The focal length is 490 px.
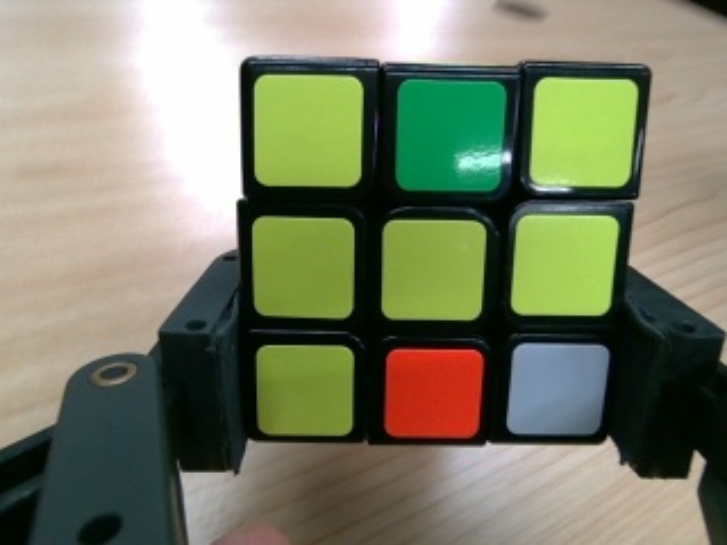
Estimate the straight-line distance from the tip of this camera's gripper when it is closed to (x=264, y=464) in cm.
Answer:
5.4

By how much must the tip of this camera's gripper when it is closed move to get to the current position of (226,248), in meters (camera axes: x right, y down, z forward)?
(-0.058, -0.016, 0.061)

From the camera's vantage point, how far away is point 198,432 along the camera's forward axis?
0.235 feet

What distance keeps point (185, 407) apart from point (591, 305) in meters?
0.062

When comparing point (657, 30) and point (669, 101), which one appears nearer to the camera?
point (669, 101)

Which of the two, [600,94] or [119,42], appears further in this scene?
[119,42]

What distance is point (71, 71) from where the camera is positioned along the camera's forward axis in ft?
0.802

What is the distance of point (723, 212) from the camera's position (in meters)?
0.243

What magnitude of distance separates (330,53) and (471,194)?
0.268 m

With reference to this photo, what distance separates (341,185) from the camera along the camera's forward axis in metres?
0.071

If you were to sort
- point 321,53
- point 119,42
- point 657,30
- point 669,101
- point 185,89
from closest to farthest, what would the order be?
point 185,89 → point 119,42 → point 321,53 → point 669,101 → point 657,30

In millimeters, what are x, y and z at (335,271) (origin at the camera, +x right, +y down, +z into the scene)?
(-4, 0, 73)

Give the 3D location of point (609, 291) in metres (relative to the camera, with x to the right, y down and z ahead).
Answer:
(0.037, 0.003, 0.074)

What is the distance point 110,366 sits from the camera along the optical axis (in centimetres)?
6.9

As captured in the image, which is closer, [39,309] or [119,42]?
[39,309]

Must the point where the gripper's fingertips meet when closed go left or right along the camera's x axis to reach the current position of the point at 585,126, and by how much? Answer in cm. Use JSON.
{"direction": "right", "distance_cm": 2.2}

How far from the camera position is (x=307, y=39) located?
31.6cm

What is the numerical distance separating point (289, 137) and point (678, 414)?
0.066 m

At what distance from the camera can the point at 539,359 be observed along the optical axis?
7.5 centimetres

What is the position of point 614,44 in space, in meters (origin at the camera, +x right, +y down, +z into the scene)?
(0.208, -0.189, 0.404)

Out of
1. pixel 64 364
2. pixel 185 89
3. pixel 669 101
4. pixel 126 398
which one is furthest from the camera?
pixel 669 101

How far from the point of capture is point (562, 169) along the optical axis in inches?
2.76

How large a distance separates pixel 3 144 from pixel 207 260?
10.6 centimetres

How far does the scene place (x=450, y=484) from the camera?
127 mm

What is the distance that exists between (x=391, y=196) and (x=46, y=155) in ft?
0.604

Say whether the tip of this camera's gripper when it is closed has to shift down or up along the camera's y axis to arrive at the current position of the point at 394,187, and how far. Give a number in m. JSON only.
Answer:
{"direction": "up", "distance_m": 0.020}
